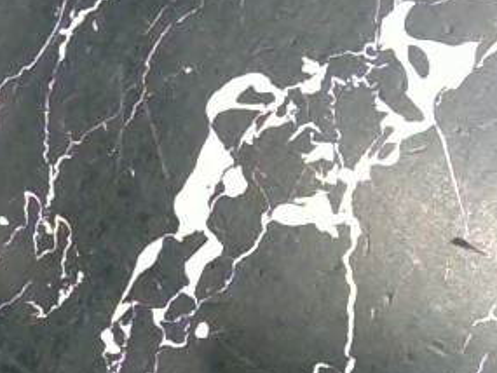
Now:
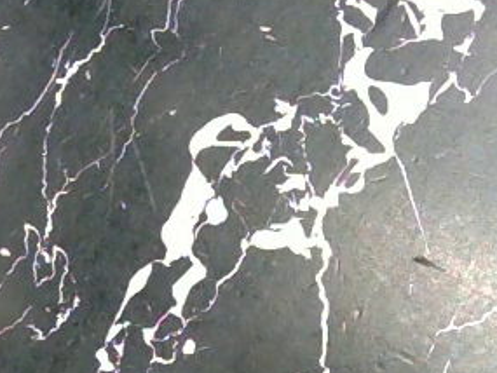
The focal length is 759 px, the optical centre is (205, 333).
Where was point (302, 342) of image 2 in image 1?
[326, 328]
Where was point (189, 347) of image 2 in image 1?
[201, 330]
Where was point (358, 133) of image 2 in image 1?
[394, 98]
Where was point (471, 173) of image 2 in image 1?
out of view
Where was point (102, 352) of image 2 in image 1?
[107, 333]
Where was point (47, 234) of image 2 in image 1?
[49, 202]
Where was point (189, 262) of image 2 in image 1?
[203, 237]
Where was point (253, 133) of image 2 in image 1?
[278, 95]
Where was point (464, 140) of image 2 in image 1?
out of view
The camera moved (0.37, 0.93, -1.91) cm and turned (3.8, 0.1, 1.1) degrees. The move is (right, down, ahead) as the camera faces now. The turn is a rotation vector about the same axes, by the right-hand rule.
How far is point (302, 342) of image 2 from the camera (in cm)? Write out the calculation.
In image 1: (326, 328)
Lens distortion: small
With the camera's turn undone = (326, 328) rotated by (-3.8, -0.1, -1.1) degrees = (325, 376)
Parallax in y = 376 − 342 = 34 px
Pixels from centre = 376 − 333 = 43 px
Depth = (focal length × move down − pixels from centre × move ahead) ÷ parallax = (759 × 0.93 − 43 × (-1.91)) ÷ 34 = (705.87 − (-82.13)) ÷ 34 = 788 ÷ 34 = 23.2 cm
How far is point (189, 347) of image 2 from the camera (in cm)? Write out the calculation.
In image 1: (201, 330)
Lens distortion: small
With the camera's turn undone = (201, 330) rotated by (-3.8, -0.1, -1.1) degrees = (200, 380)
Parallax in y = 380 − 347 = 33 px
Pixels from centre = 380 − 333 = 47 px
Depth = (focal length × move down − pixels from centre × move ahead) ÷ parallax = (759 × 0.93 − 47 × (-1.91)) ÷ 33 = (705.87 − (-89.77)) ÷ 33 = 795.64 ÷ 33 = 24.1 cm
